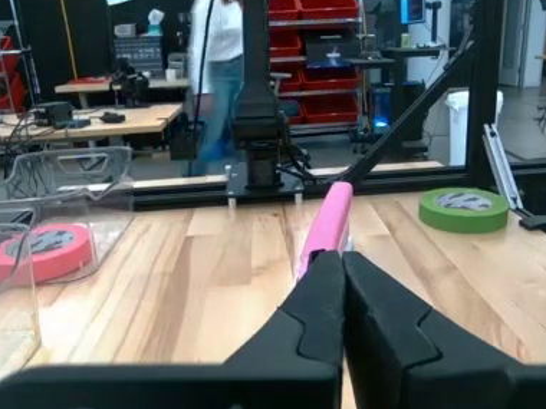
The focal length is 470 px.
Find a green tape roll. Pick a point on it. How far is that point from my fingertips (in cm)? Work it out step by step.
Where the fingertips would meet: pixel (344, 276), depth: about 11.0 cm
Green tape roll: pixel (464, 211), depth: about 63.2 cm
Ahead = object depth - fingertip depth = 63.2 - 11.0 = 52.2 cm
Right of the fingertips: about 21.2 cm
Down from the fingertips: about 0.3 cm
Total distance = sqrt(ahead^2 + right^2 + down^2) = sqrt(52.2^2 + 21.2^2 + 0.3^2) = 56.3 cm
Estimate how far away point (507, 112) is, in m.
4.612
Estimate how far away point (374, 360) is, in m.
0.076
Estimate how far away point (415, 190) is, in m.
0.795
